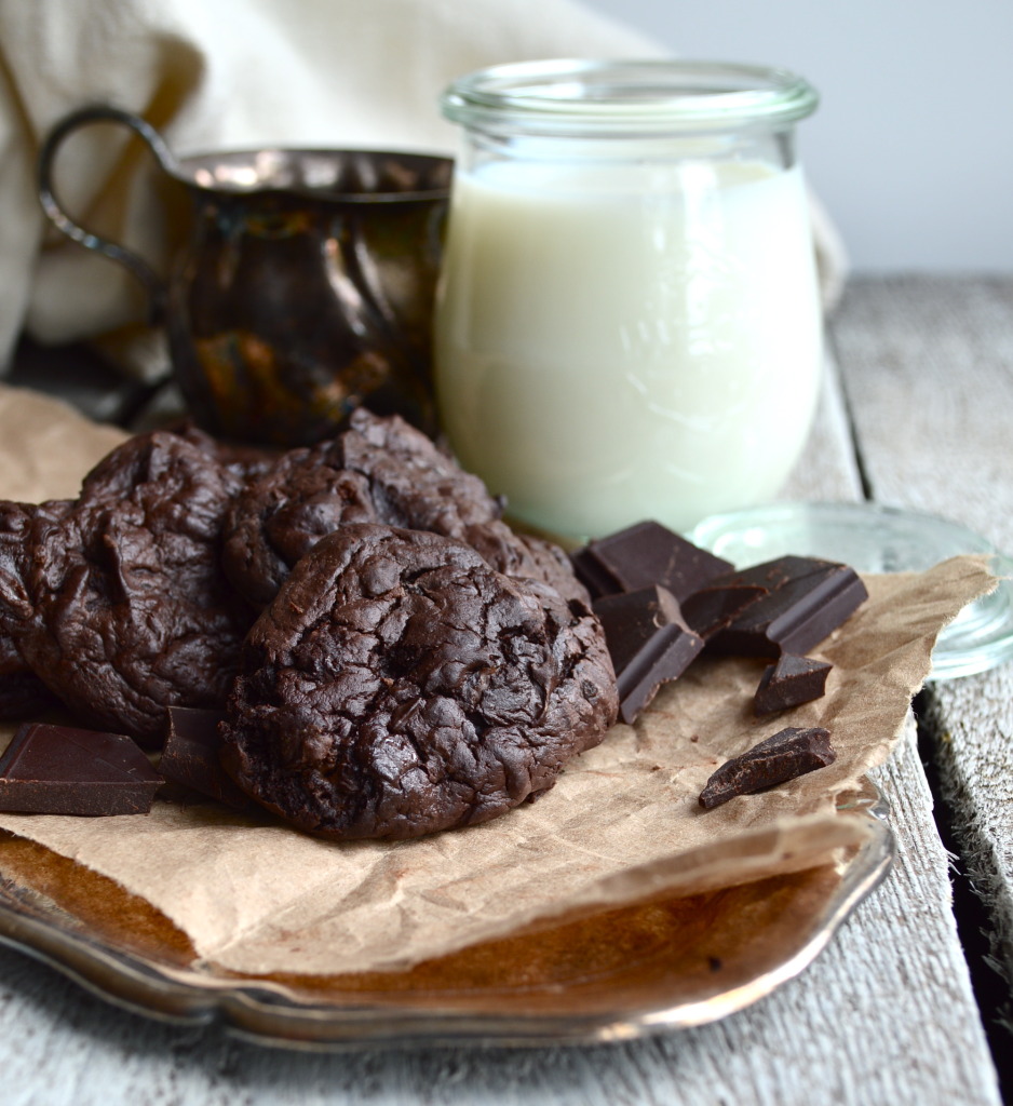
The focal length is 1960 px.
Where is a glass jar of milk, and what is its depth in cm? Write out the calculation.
Location: (629, 290)
Endpoints: (618, 528), (632, 64)
Size in the image = √((632 − 618)² + (528 − 64)²) = 464 px
Real size ≈ 8.9 cm
Distance = focal length × real size ÷ size in the image = 1960 × 8.9 ÷ 464 = 37.6 cm
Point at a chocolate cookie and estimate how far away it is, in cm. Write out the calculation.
Location: (412, 690)
Endpoints: (229, 710), (610, 663)
Size in the image = √((610 − 229)² + (710 − 663)²) = 384 px
Real size ≈ 5.8 cm
Distance = focal length × real size ÷ size in the image = 1960 × 5.8 ÷ 384 = 29.6 cm
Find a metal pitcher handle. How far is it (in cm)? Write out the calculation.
Location: (76, 227)
Endpoints: (80, 109), (152, 324)
Size in the image = √((152 − 80)² + (324 − 109)²) = 227 px
Real size ≈ 5.1 cm
Distance = focal length × real size ÷ size in the image = 1960 × 5.1 ÷ 227 = 44.0 cm
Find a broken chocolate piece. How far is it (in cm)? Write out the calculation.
Location: (793, 614)
Endpoints: (715, 651), (861, 581)
Size in the image = √((861 − 715)² + (651 − 581)²) = 162 px
Real size ≈ 2.8 cm
Distance = focal length × real size ÷ size in the image = 1960 × 2.8 ÷ 162 = 33.9 cm
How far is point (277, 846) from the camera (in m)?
0.290
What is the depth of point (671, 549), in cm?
35.4
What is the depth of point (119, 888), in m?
0.286
